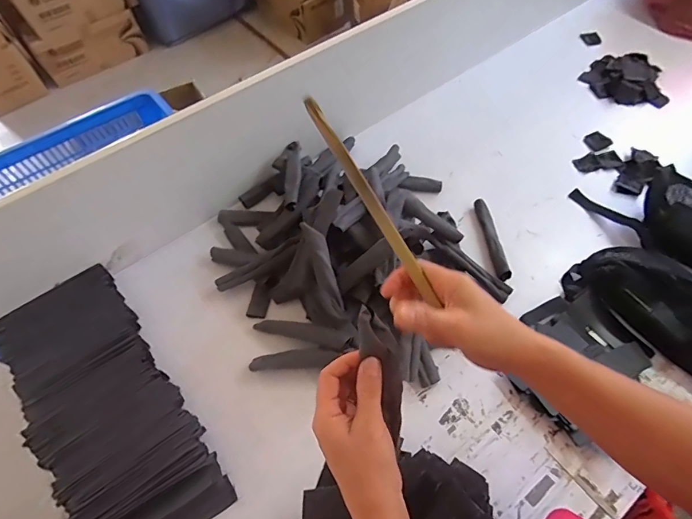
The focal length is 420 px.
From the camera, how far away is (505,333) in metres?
0.35

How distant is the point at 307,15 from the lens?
2.54m

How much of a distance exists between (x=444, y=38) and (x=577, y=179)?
0.50 m

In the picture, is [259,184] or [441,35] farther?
[441,35]

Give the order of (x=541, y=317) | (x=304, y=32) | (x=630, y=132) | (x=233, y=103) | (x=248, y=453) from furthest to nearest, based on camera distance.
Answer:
(x=304, y=32)
(x=630, y=132)
(x=233, y=103)
(x=541, y=317)
(x=248, y=453)

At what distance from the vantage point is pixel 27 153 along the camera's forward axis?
42.65 inches

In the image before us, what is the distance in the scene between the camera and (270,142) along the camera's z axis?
932 mm

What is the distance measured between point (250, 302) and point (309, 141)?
401 millimetres

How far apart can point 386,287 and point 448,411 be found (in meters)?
0.39

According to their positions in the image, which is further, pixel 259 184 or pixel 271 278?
pixel 259 184

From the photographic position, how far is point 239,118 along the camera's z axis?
89.6 cm

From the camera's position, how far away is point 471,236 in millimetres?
866

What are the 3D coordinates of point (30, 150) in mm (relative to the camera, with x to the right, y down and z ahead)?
(-796, -275, 1087)

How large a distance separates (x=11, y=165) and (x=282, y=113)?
0.72 metres

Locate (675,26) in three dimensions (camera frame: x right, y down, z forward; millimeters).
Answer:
(950, -671, 1187)

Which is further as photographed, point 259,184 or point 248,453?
point 259,184

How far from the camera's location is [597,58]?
117.5cm

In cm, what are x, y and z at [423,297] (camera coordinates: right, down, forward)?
(7.4, 3.6, 39.9)

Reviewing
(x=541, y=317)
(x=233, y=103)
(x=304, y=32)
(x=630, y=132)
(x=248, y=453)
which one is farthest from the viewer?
(x=304, y=32)

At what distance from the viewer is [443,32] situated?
1086mm

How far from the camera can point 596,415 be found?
1.165 feet

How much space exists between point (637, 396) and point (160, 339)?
0.73 metres

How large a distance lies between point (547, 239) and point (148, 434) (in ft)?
2.69
